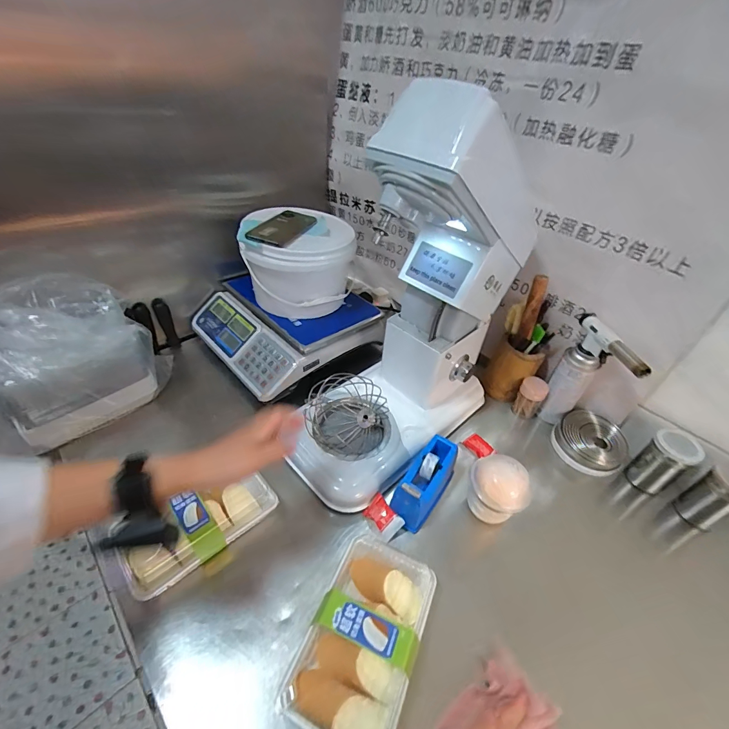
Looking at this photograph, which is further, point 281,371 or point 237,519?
point 281,371

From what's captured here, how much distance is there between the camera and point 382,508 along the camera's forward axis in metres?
0.576

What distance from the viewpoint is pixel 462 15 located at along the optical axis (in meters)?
0.609

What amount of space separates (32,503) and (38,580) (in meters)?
1.200

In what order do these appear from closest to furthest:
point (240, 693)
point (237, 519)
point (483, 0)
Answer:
point (240, 693)
point (237, 519)
point (483, 0)

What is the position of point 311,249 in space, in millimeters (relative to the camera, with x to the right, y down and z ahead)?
(-99, -217, 684)

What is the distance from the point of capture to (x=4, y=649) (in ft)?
3.229

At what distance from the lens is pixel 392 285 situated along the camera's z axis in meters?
1.012

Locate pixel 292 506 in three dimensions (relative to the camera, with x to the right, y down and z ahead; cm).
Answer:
(-11.9, 23.5, 60.4)

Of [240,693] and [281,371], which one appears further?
[281,371]

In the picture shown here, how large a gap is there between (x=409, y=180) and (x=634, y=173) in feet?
1.281

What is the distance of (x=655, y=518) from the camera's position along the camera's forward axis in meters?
0.682

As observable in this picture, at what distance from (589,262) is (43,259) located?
1237 mm

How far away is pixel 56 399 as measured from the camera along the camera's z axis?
1.850 ft

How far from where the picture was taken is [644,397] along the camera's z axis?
0.654m

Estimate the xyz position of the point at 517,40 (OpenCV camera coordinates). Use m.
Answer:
(0.241, -0.512, 0.574)

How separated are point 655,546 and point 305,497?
653 millimetres

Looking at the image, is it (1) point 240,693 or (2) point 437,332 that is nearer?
(1) point 240,693

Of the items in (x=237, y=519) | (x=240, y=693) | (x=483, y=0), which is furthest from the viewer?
(x=483, y=0)

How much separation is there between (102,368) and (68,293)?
0.136 metres

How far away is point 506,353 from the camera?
0.738 meters

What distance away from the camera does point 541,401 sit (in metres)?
0.731

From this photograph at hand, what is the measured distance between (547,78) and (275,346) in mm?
643
